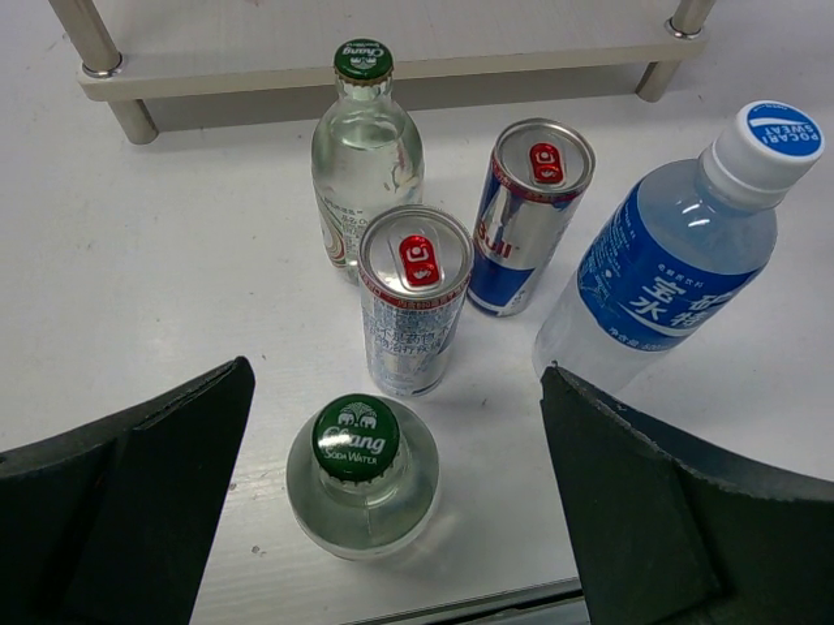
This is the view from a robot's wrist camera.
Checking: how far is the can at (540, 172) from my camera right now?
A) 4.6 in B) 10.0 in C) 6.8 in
B) 10.0 in
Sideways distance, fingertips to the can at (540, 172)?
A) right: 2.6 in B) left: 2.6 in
A) right: 2.6 in
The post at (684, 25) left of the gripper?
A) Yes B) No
B) No
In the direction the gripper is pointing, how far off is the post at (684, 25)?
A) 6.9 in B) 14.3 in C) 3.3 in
B) 14.3 in
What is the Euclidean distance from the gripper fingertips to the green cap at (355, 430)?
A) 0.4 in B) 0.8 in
B) 0.8 in
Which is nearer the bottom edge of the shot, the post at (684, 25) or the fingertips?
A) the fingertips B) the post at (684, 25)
A) the fingertips
